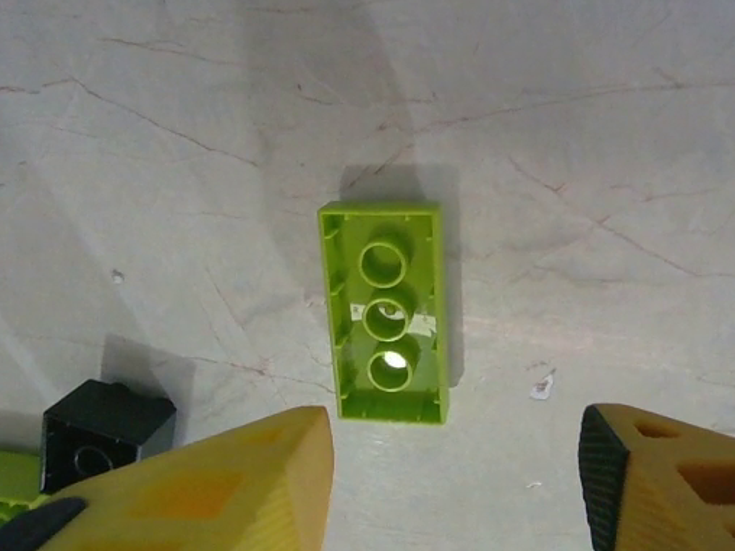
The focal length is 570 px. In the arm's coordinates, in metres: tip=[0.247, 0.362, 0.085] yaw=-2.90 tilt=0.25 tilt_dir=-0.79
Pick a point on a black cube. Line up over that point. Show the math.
Black cube: pixel (109, 430)
Where the gripper would land: (488, 285)
Error right in the picture ~ -0.111 m
Error up in the picture ~ -0.043 m
Picture right, in the arm's axes = (cos(yaw), sin(yaw)) = (cos(-2.90), sin(-2.90)) = (-0.971, -0.239)
Picture up, in the arm's axes = (-sin(yaw), cos(yaw)) = (0.239, -0.971)
Move = error right * picture right + error up * picture up = -0.111 * (-0.971, -0.239) + (-0.043) * (0.239, -0.971) = (0.098, 0.068) m
New position = tip + move = (0.247, 0.362) + (0.098, 0.068) = (0.345, 0.430) m
Distance to move = sqrt(0.098**2 + 0.068**2) = 0.119 m
Lined up already (within 0.02 m)? 0.119 >= 0.02, so no
